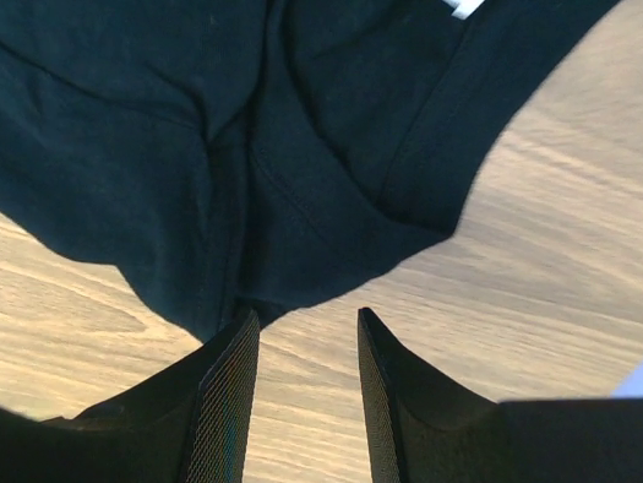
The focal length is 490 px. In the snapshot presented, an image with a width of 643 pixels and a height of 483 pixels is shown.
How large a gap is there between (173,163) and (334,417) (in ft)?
0.464

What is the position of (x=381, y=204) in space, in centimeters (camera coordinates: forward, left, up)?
(15.7, -1.9, 1.2)

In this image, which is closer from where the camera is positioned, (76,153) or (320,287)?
(76,153)

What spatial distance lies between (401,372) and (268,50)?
88 millimetres

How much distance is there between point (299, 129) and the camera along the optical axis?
0.462 ft

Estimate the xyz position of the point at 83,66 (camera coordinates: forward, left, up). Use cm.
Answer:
(13.1, 6.4, 4.7)

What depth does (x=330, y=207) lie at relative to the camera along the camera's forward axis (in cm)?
15.4

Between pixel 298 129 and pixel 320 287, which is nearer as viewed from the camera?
pixel 298 129

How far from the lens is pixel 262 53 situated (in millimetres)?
129

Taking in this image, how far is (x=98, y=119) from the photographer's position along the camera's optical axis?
0.134 meters

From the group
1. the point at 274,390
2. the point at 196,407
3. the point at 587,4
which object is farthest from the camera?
the point at 274,390

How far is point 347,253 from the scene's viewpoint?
16.4 centimetres

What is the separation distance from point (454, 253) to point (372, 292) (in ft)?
0.111

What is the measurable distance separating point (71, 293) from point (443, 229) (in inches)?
5.78

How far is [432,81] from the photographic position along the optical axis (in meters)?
0.138

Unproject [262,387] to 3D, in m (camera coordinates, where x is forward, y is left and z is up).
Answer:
(0.214, 0.026, -0.065)

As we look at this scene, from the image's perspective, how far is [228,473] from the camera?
0.326 ft

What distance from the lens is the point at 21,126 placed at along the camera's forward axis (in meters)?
0.136

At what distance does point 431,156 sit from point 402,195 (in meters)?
0.015

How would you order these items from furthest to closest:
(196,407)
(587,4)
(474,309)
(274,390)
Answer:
(274,390) → (474,309) → (587,4) → (196,407)

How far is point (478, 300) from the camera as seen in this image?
18.2 cm

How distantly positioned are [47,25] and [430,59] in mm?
102

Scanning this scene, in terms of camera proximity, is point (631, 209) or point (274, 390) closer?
point (631, 209)
